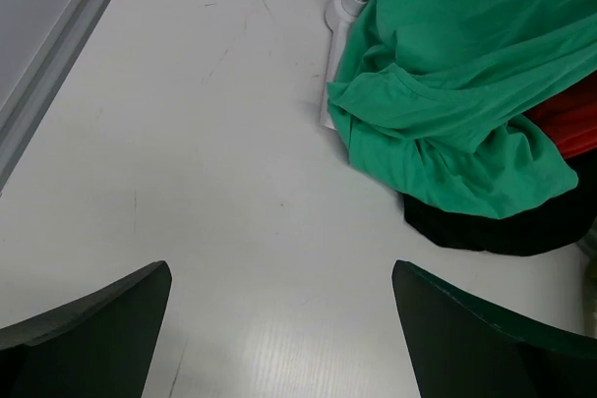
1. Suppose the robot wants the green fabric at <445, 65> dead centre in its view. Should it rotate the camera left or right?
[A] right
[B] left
A
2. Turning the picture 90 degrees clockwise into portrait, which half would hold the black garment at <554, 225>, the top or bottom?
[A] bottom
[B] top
A
